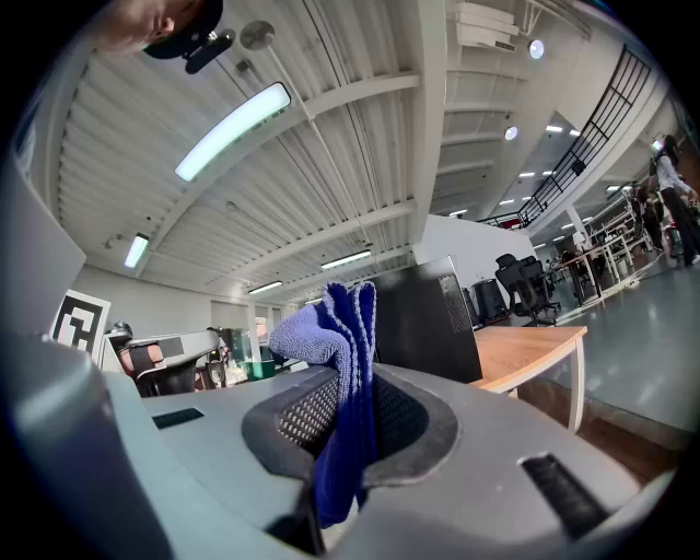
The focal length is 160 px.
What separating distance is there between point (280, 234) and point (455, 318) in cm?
297.9

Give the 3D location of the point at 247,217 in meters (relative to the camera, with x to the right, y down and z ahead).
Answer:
(-1.612, -0.987, 2.121)

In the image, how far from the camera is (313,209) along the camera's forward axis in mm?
2391

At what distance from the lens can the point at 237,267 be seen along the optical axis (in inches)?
132.15

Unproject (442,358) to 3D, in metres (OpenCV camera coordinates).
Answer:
(0.299, 0.259, 0.500)

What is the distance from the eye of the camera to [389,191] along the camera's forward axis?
238.8 centimetres

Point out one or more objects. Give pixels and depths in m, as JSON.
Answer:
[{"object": "tall dark slab", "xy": [421, 318], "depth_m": 0.548}]

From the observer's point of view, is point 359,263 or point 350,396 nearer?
point 350,396

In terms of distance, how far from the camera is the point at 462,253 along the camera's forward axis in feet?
12.524

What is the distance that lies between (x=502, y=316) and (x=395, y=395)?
4.687m

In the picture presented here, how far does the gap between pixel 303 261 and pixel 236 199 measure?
7.620 feet

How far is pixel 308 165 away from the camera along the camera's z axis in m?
1.661

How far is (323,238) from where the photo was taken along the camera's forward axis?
2944 mm

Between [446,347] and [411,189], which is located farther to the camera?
[411,189]

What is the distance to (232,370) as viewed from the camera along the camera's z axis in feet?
13.045

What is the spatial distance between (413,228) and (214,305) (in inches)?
224.91

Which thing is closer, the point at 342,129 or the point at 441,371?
the point at 441,371

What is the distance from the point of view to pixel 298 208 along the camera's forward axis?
228.5cm
